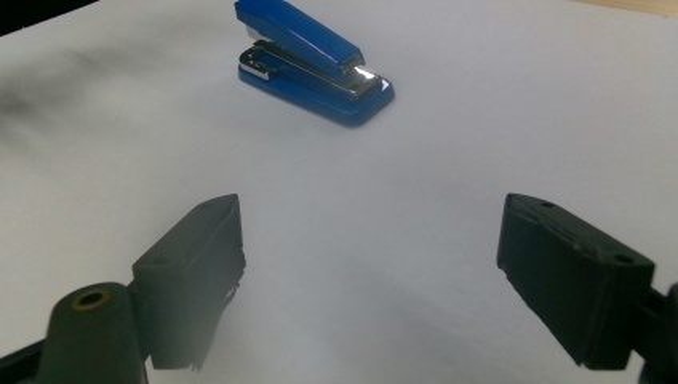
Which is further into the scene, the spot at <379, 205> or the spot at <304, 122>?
the spot at <304, 122>
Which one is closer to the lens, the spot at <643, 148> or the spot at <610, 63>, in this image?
the spot at <643, 148>
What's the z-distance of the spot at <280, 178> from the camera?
~21.2 cm
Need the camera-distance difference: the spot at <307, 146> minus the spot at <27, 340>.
~6.4 cm
